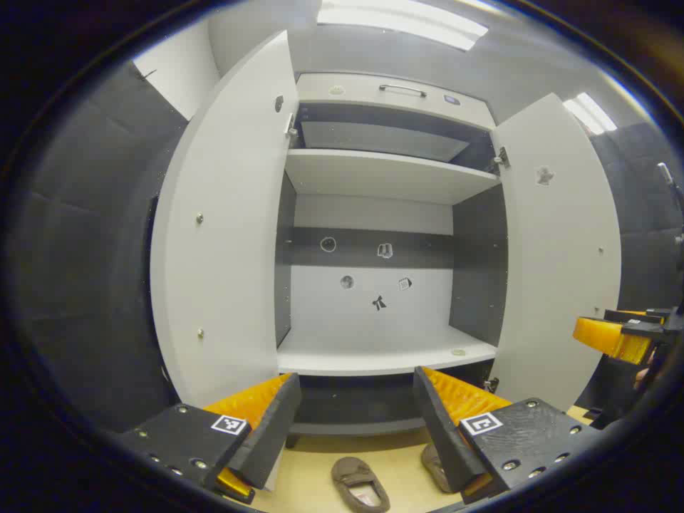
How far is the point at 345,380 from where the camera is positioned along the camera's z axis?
1.872 ft

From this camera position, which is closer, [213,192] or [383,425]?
[213,192]

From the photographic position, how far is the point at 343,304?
0.646 m

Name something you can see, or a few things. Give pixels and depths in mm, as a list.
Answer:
- shoe cabinet (387, 178): 531 mm

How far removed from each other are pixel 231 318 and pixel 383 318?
0.512m

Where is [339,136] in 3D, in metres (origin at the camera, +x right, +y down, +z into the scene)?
(-0.012, -0.420, 0.612)

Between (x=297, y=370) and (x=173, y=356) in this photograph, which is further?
(x=297, y=370)

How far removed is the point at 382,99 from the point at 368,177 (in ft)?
0.835

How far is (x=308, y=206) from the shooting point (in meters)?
0.659

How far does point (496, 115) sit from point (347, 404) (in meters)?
1.021

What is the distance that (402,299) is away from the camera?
2.127 feet

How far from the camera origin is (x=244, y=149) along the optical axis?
0.218 meters

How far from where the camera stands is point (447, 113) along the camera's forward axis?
1.481 ft

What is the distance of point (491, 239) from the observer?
0.473 m

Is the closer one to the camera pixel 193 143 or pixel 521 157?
pixel 193 143

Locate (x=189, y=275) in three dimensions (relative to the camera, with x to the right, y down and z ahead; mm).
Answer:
(-116, 16, 144)

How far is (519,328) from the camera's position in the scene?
0.337m

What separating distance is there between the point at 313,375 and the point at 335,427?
0.181 m
